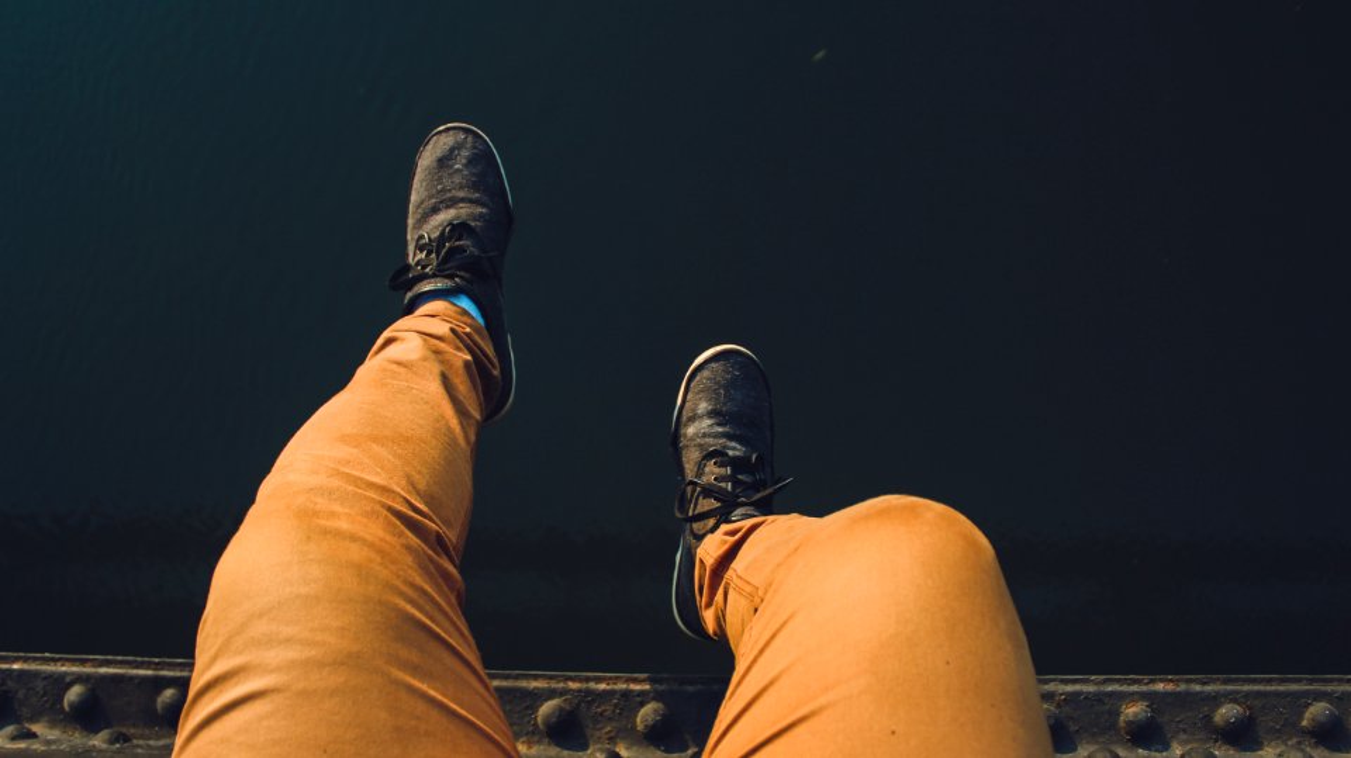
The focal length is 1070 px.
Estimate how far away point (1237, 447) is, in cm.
97.1
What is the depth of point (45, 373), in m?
1.03
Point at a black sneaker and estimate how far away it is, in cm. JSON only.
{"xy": [460, 234], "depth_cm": 98.3}
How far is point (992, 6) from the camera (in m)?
1.05
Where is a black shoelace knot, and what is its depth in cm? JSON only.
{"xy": [728, 488], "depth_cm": 94.1}
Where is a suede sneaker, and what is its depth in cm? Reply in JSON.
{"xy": [719, 460], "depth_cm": 96.3}
